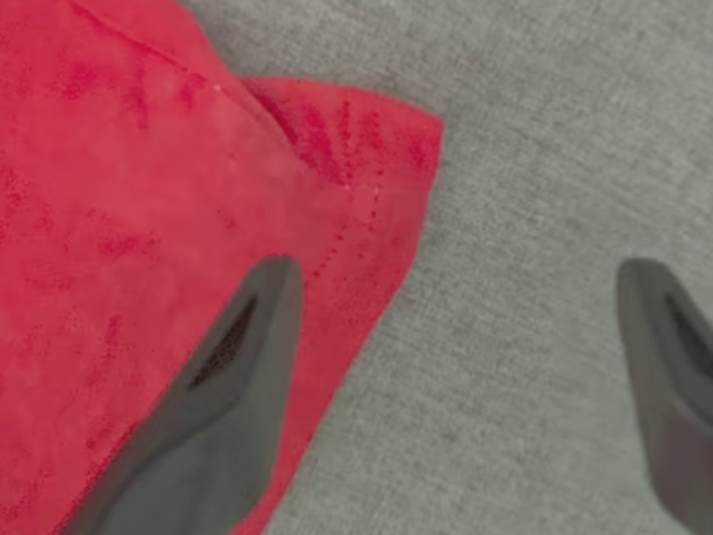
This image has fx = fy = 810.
I want to know how far the spot at x=22, y=335 is from the camera. Measure in meters. Just the number.
0.15
I want to know how far the spot at x=180, y=242 is from the camera. Measure in meters. Just the number.
0.15
I want to know how far the spot at x=429, y=519 is from the camera. Measure in meters. Just the number.
0.17
I want to know how far the spot at x=196, y=395 is from the camera. Measure in meters. Just the number.
0.09
I want to know how far the spot at x=578, y=88 is from the camera. Measure in meters. Just the number.
0.15
I want to know how far the spot at x=247, y=313 is from the camera. Measure in meters. Just the number.
0.10
Estimate how far from the lens the spot at x=310, y=421 is. Measure in meters. Just the number.
0.15
how far is the spot at x=180, y=242 from the spot at x=578, y=88 in real life
Measure in meters. Just the number.
0.08
